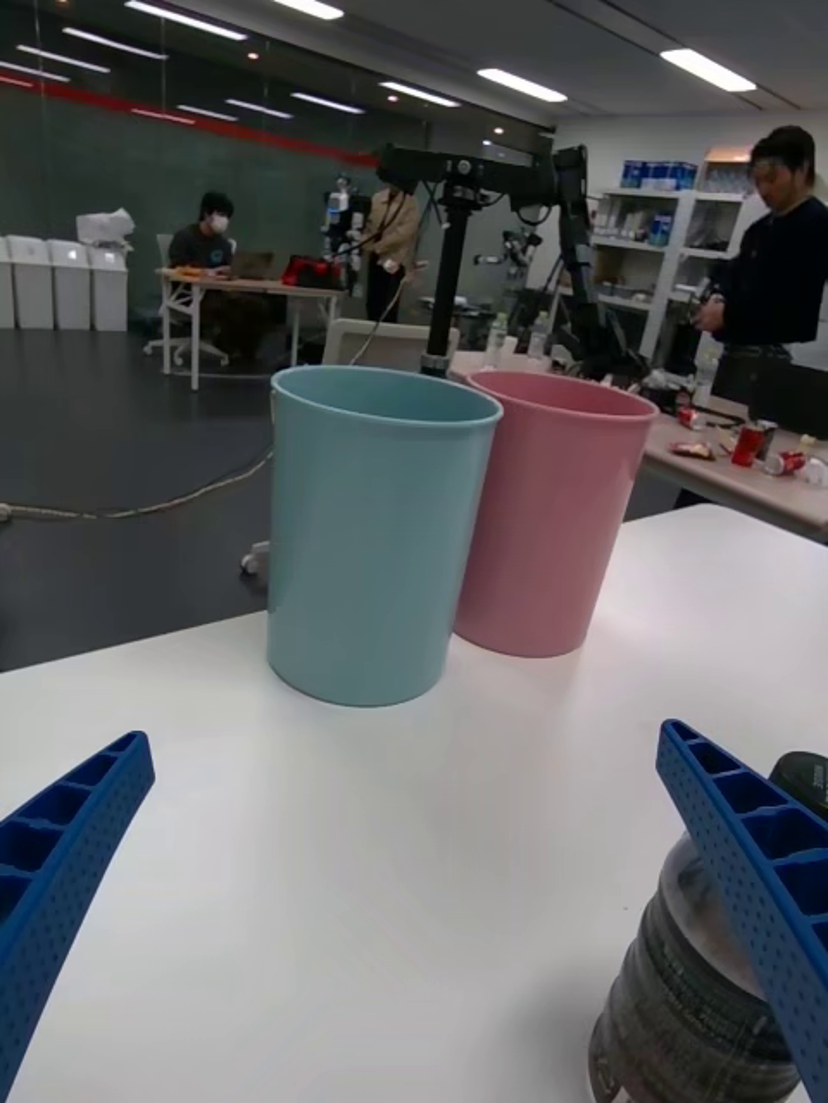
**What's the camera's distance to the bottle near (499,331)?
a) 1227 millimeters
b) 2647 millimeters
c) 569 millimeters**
b

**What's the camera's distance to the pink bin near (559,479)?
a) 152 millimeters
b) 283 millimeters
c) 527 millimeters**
c

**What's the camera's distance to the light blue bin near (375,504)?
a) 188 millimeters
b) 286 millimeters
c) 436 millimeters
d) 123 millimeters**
c

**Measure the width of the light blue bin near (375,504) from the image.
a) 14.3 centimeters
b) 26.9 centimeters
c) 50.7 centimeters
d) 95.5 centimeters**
a

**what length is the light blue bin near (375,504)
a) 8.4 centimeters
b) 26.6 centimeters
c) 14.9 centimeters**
b

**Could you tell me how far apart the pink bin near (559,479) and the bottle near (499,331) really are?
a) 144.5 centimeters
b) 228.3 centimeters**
b

